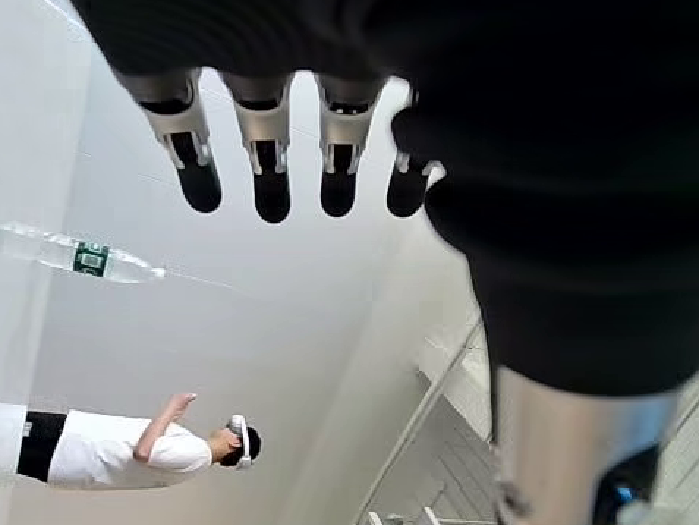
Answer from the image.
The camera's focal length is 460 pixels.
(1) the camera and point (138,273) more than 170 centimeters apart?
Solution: no
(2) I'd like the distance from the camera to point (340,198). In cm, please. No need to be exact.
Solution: 19
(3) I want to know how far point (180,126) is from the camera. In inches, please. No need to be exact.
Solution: 5
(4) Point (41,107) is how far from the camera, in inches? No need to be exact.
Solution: 23
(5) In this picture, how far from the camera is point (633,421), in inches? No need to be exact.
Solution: 3
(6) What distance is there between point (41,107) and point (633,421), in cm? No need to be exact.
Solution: 69
